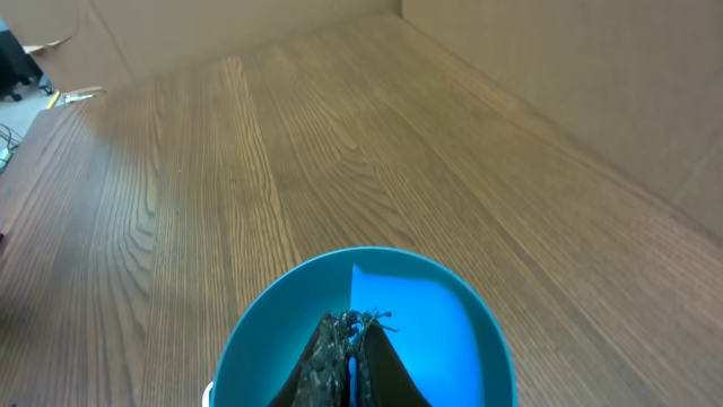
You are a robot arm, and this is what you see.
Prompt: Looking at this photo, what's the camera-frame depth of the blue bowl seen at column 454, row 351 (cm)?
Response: 24.0

